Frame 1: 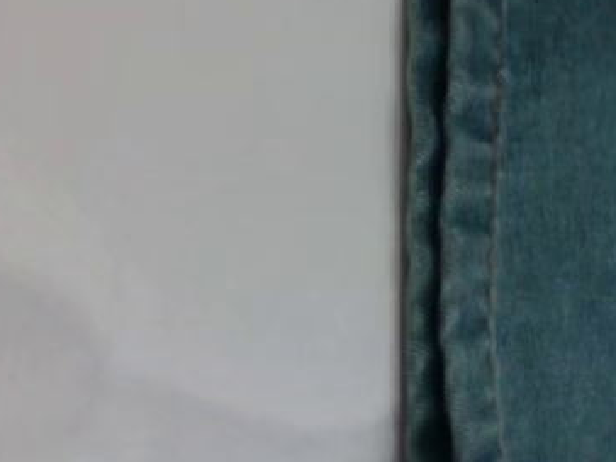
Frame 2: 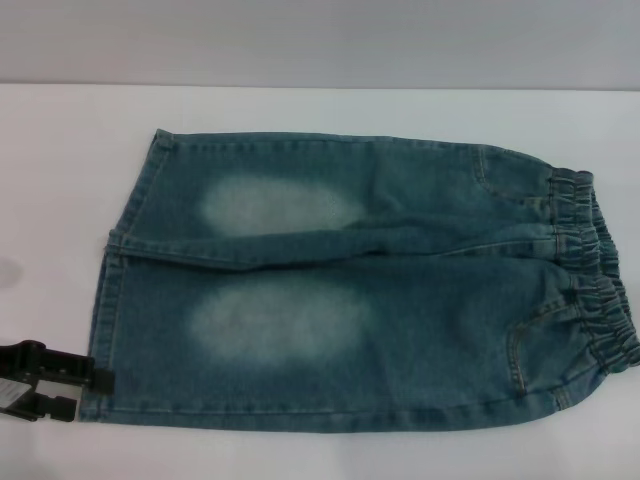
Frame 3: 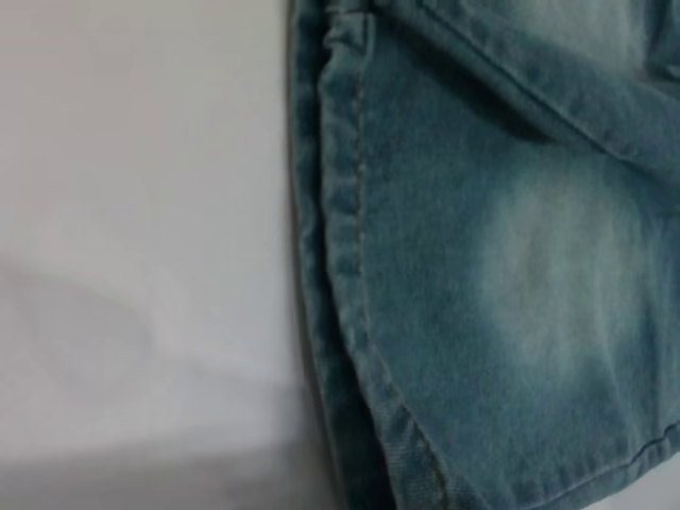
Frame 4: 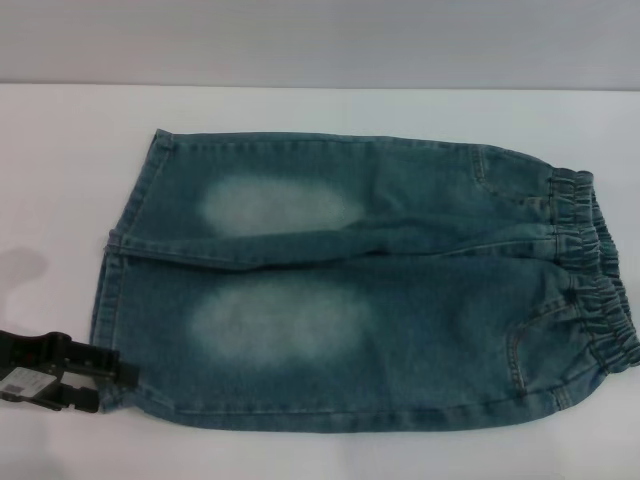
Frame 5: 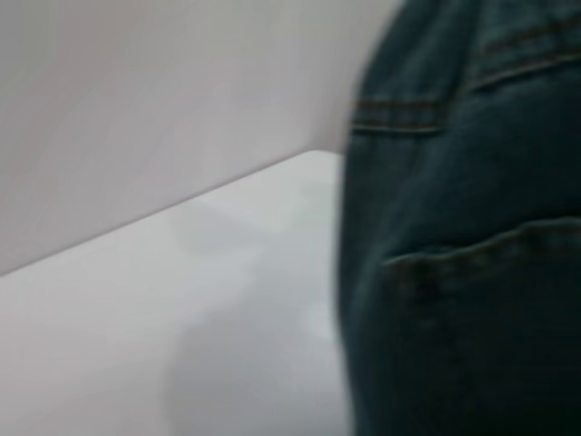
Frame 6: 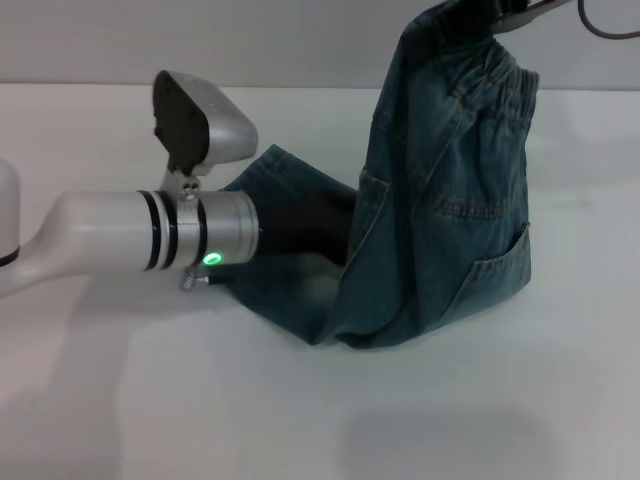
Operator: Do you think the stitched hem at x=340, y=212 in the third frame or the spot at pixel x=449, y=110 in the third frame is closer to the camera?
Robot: the stitched hem at x=340, y=212 in the third frame
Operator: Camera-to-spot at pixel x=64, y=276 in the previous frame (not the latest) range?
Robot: about 354 mm
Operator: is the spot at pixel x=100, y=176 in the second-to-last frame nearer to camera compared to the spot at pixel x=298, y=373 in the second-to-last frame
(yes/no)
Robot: no
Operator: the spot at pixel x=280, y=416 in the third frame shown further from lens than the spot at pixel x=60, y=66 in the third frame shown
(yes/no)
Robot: yes
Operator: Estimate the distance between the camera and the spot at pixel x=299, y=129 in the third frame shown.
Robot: about 176 mm
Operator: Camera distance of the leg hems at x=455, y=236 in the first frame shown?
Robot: about 197 mm
